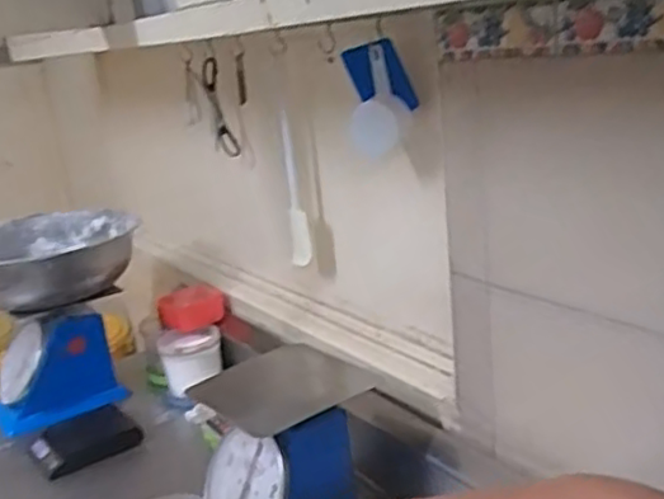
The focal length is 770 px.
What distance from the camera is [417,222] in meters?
1.271

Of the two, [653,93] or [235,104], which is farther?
[235,104]

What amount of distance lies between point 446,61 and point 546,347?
1.281ft

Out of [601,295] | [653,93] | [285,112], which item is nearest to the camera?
[653,93]

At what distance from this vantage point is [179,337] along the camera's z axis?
5.690 feet

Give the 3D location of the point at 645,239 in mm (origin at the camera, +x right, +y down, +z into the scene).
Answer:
(344, -11, 866)

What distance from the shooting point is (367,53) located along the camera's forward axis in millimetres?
1181

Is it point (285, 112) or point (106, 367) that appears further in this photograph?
point (106, 367)

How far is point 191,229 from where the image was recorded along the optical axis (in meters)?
2.010

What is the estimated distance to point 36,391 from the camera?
67.75 inches

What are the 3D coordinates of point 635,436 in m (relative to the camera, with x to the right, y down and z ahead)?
(0.345, 0.212, 0.891)

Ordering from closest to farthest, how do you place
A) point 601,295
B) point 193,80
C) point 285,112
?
point 601,295, point 285,112, point 193,80

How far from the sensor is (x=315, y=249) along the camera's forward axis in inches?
61.06

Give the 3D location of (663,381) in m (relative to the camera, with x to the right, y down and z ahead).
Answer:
(0.365, 0.146, 0.866)

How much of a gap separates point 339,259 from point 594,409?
66.2 centimetres

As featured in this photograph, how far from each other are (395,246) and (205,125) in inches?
25.46

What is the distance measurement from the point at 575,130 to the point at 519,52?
11.0 cm

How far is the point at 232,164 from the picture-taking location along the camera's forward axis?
67.11 inches

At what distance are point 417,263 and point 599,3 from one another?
0.593 m

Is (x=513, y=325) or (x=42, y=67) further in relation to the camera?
(x=42, y=67)

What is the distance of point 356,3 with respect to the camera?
29.64 inches

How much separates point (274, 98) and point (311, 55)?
0.172 metres

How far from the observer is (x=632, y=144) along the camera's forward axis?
2.803 feet
